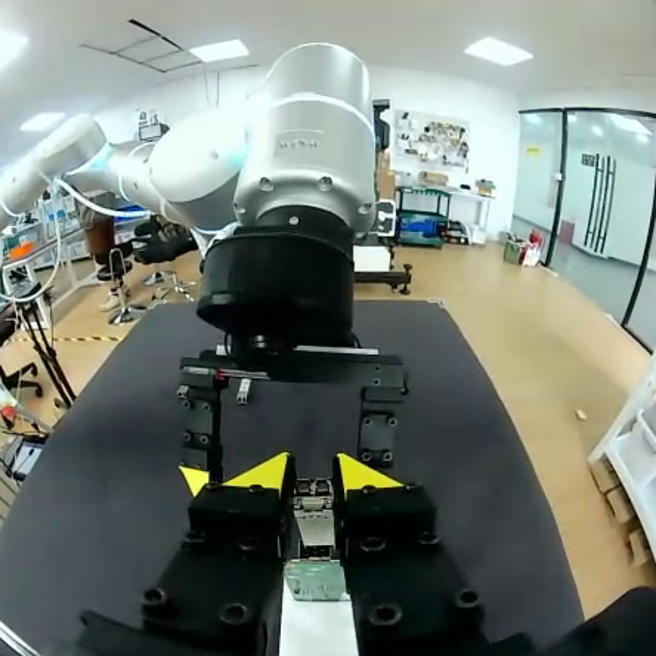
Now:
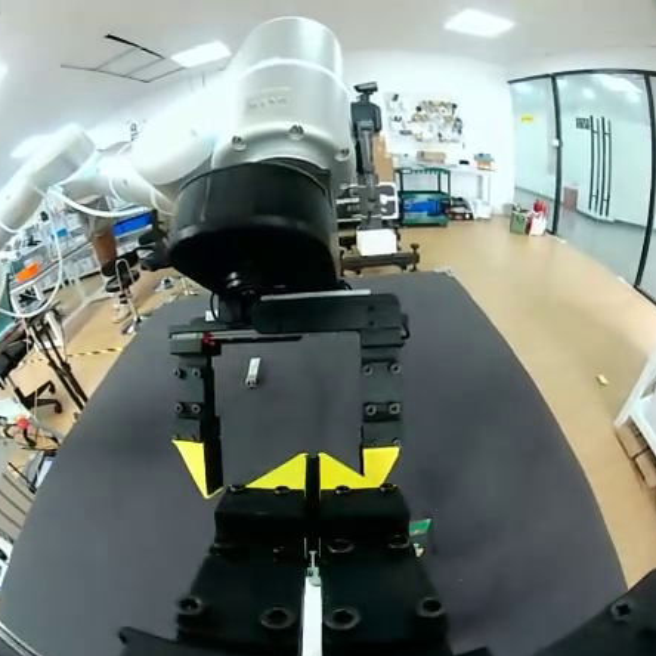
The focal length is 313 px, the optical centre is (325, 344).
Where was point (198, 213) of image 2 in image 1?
[233, 282]
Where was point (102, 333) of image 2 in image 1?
[89, 320]
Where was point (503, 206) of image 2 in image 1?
[498, 233]
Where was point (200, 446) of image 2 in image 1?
[205, 475]
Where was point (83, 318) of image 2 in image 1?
[72, 302]
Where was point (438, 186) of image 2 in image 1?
[436, 208]
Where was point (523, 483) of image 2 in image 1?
[494, 518]
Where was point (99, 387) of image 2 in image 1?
[88, 385]
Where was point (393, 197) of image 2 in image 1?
[391, 214]
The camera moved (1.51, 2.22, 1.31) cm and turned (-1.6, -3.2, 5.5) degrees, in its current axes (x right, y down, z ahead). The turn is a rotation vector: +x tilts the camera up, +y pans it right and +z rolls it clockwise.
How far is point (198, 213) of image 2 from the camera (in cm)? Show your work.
Match in image 1: (233, 282)
Lens distortion: too large to triangulate
Depth by eye ≈ 9.6 cm
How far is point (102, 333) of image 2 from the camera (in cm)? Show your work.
Match in image 1: (89, 320)
Lens distortion: too large to triangulate
Depth by eye ≈ 228.8 cm
